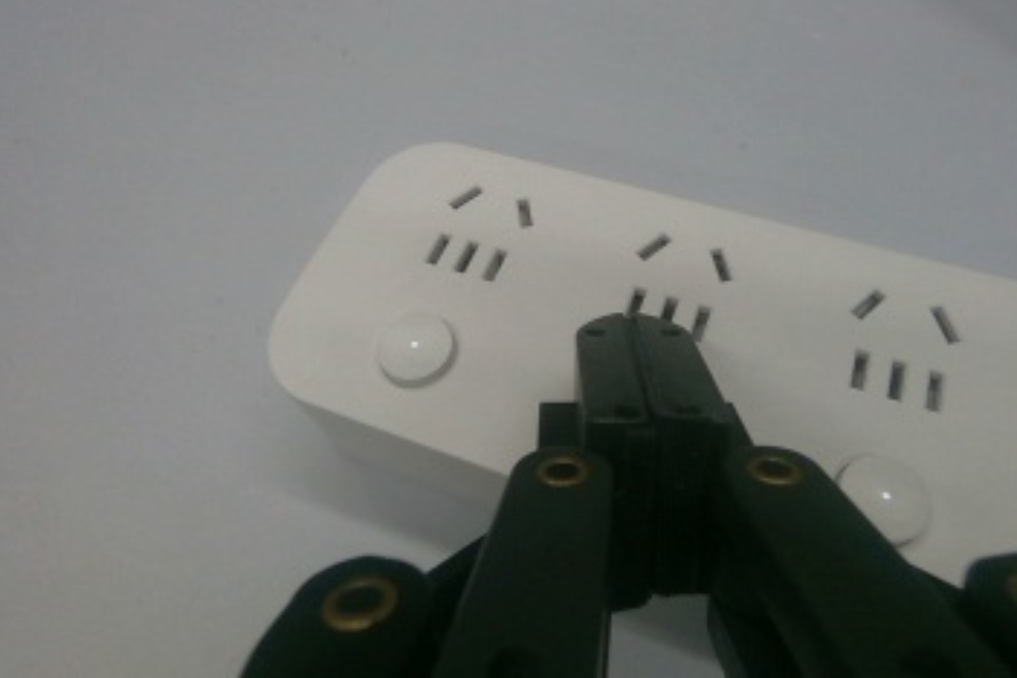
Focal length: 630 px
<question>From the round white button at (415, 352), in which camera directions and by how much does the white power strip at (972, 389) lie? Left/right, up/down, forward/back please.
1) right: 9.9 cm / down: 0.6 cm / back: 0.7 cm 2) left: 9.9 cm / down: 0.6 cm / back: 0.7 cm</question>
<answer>1</answer>
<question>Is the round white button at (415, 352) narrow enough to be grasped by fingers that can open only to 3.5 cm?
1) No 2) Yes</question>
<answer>2</answer>
